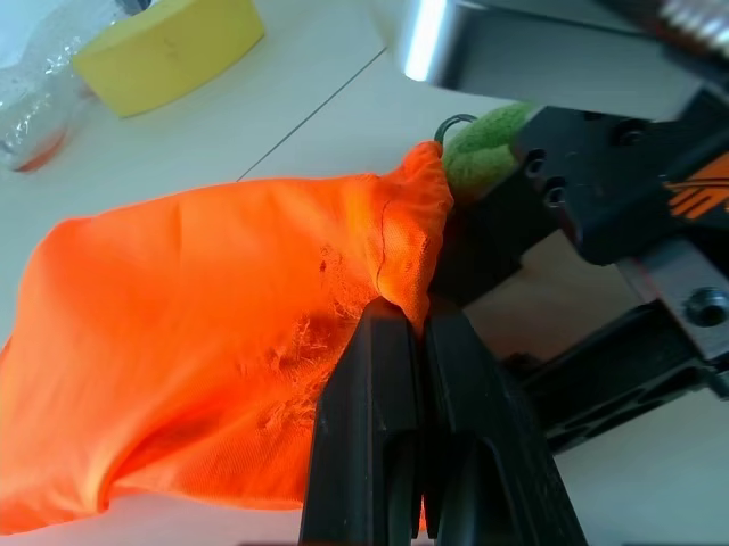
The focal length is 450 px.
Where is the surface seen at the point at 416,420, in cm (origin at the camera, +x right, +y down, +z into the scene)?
(0.7, 2.0, 6.2)

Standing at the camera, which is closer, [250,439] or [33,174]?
[250,439]

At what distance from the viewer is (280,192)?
135mm

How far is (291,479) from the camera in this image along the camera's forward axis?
4.00 inches

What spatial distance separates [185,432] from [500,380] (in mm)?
91

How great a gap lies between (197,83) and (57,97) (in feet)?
0.433

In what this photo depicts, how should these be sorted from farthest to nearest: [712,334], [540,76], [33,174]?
1. [33,174]
2. [712,334]
3. [540,76]

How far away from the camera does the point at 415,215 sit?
0.092 m

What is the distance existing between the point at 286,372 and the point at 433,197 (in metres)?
0.056

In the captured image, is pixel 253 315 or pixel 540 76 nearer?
pixel 540 76

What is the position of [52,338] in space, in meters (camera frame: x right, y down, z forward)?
(-0.102, 0.021, 0.147)

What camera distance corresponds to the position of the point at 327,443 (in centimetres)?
6.0

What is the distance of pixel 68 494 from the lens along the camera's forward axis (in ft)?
0.442

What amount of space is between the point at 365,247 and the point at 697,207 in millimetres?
61

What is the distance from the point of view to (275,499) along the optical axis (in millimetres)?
102

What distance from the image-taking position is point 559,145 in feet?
0.293

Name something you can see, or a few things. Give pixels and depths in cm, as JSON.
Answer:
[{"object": "orange pouch", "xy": [205, 342], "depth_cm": 12.7}]

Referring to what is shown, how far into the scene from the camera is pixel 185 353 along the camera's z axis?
12.8cm
